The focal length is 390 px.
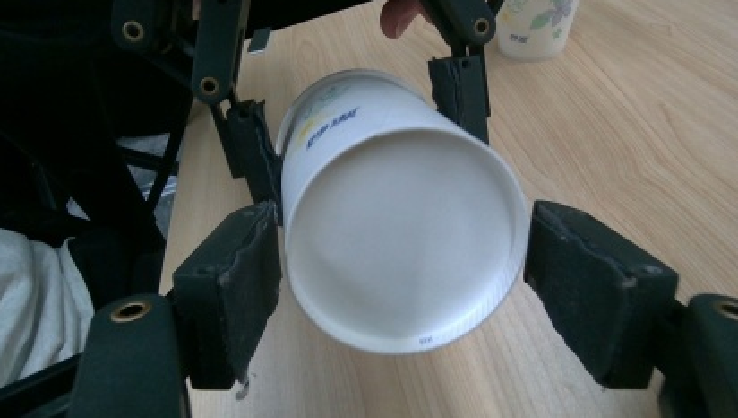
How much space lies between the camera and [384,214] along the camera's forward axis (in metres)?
0.087

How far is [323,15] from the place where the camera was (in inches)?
17.51

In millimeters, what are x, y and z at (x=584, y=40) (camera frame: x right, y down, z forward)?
(178, -139, 317)

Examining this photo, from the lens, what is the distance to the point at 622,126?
253mm

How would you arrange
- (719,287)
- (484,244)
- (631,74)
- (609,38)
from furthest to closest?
(609,38) → (631,74) → (719,287) → (484,244)

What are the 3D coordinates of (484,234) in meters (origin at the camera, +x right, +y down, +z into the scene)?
(0.024, 0.005, 0.082)

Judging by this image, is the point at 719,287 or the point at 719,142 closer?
the point at 719,287

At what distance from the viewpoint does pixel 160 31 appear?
110 millimetres

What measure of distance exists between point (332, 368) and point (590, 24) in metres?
0.344

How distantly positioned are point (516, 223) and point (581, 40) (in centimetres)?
31.3

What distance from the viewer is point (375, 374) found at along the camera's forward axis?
0.620ft

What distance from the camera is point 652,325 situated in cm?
6.7

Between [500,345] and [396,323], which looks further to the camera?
[500,345]

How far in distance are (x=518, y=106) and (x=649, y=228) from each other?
0.403 ft

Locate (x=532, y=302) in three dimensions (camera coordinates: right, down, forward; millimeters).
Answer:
(83, 47, 195)

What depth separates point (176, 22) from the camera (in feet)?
0.373

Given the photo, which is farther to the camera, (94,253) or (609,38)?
(609,38)

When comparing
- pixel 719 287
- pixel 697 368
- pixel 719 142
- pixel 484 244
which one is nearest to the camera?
pixel 697 368

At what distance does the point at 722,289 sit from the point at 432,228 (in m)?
0.176

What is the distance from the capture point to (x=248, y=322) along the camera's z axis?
0.076 m

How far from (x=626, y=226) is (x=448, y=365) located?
0.123 meters

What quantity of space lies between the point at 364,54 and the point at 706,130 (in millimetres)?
270

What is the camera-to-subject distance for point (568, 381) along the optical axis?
170 millimetres
